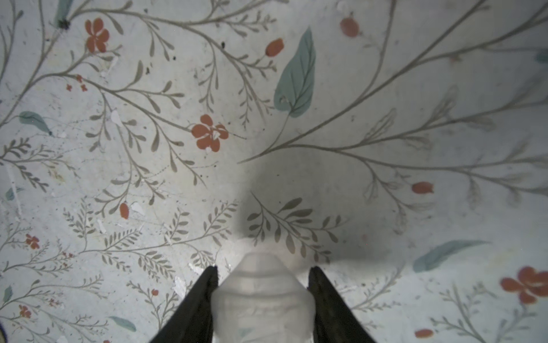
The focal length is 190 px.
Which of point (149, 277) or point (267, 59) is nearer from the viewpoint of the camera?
point (267, 59)

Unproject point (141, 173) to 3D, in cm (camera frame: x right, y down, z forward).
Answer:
(-7.5, 0.3, 11.6)

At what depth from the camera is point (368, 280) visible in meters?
0.103

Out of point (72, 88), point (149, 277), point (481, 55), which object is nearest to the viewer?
point (481, 55)

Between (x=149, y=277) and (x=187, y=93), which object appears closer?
(x=187, y=93)

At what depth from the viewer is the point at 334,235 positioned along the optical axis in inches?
3.97

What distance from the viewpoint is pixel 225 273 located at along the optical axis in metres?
0.121

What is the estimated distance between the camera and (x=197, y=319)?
0.068 m

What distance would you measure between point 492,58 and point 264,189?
10.3 centimetres

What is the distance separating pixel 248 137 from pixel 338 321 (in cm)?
7.7

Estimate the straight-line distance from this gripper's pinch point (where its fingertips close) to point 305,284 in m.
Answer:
0.029

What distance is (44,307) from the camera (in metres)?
0.174

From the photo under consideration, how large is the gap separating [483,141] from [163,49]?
0.147 meters

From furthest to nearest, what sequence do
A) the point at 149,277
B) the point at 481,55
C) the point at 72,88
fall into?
the point at 149,277 > the point at 72,88 > the point at 481,55

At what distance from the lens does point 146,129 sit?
0.108 meters

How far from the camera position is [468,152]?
0.263 feet

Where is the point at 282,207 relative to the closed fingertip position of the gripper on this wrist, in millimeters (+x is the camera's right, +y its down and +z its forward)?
(9, -31, 8)

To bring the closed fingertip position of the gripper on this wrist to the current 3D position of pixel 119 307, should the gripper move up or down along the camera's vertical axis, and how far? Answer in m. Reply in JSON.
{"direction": "down", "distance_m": 0.052}

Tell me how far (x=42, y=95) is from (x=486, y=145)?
0.232 meters

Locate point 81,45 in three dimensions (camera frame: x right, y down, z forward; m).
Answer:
(-0.099, -0.062, 0.103)

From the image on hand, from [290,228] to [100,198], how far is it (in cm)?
12.6

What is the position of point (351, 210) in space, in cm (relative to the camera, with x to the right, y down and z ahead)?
(4.3, 2.0, 9.6)

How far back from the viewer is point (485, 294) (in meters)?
0.092

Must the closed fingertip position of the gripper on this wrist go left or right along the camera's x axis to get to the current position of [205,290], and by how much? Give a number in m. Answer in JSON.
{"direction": "left", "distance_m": 0.025}

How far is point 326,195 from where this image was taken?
96mm

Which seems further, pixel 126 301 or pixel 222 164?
pixel 126 301
